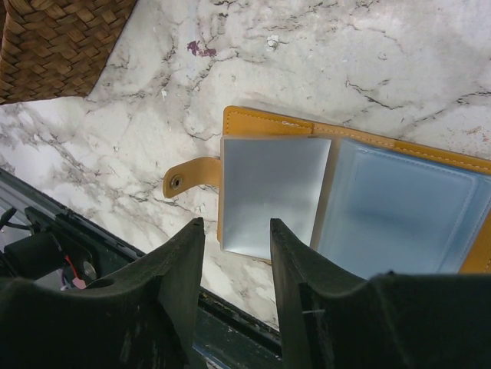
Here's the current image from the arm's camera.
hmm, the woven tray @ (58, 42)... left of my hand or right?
left

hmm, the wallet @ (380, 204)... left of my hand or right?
right

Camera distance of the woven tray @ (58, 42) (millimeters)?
208

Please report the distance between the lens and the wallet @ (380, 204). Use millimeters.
155

